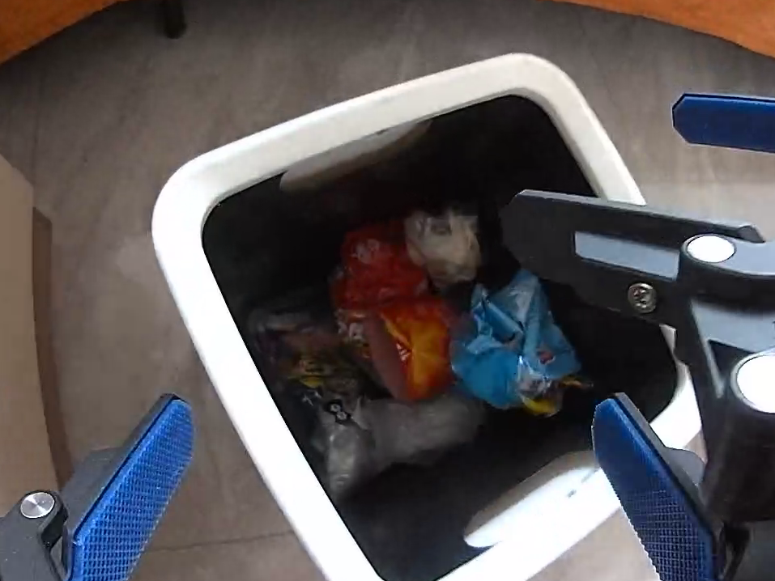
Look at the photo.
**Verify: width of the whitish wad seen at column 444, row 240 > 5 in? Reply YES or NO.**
NO

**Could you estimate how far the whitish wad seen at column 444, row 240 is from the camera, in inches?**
roughly 13.6 in

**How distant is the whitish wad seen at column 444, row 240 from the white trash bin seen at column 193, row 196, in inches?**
roughly 8.1 in

